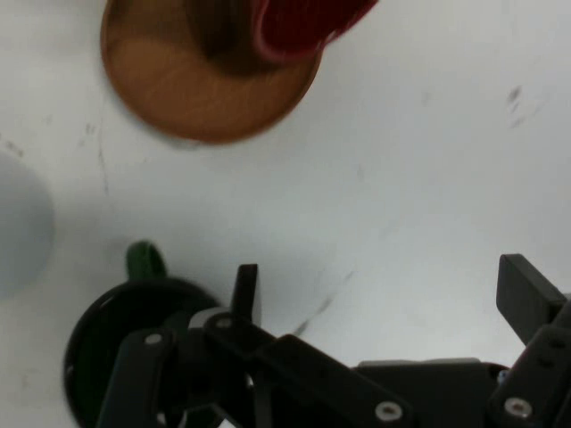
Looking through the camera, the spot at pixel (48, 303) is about 14 inches away.
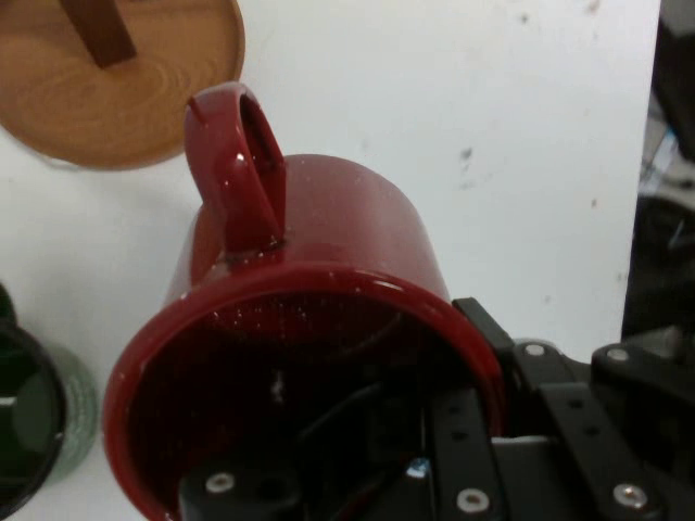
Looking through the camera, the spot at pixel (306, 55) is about 15 inches away.
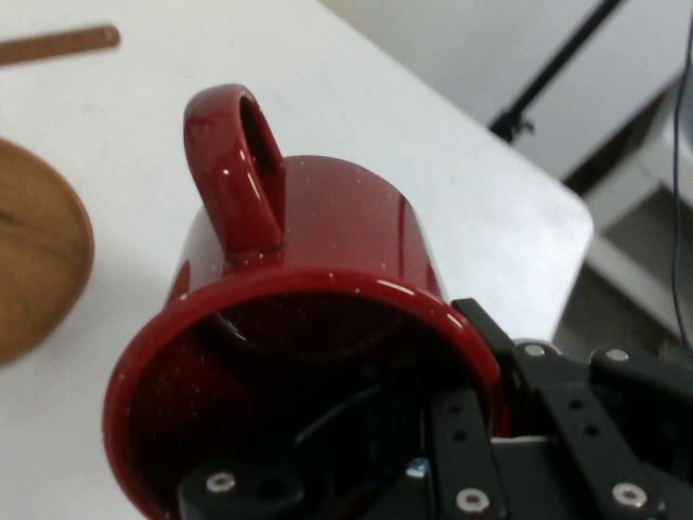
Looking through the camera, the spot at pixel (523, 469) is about 4 inches away.
